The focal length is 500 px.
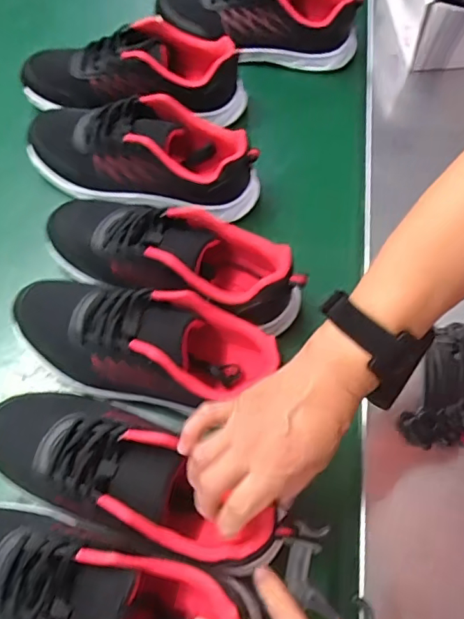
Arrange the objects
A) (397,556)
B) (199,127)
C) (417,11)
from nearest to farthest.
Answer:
(397,556) → (199,127) → (417,11)

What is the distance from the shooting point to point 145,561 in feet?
1.14

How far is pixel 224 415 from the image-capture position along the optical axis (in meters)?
0.35

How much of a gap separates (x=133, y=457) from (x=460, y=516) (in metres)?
0.28

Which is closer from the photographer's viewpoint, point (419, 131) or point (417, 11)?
point (417, 11)

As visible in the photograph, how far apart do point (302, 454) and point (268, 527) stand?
0.07 metres

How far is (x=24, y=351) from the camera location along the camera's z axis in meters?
0.49

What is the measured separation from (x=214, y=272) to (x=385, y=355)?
0.23 m

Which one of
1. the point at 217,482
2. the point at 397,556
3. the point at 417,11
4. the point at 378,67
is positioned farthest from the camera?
the point at 378,67

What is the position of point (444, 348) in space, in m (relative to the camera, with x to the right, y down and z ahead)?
(0.199, 0.036, 0.471)

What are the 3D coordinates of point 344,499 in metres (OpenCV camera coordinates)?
(0.097, 0.165, 0.434)

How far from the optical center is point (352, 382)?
33.0 cm

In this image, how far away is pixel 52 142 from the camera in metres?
0.57

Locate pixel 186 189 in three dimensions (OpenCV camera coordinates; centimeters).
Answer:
(-4.9, -12.8, 53.8)

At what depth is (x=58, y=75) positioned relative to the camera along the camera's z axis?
1.962 feet

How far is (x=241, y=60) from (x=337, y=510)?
0.58 metres

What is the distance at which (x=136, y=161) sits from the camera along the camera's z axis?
0.53 metres

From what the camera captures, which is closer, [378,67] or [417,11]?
[417,11]

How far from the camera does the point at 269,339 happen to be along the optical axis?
0.42m

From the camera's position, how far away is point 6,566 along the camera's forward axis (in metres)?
0.37

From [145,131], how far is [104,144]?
0.05m

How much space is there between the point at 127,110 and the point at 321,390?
1.259ft
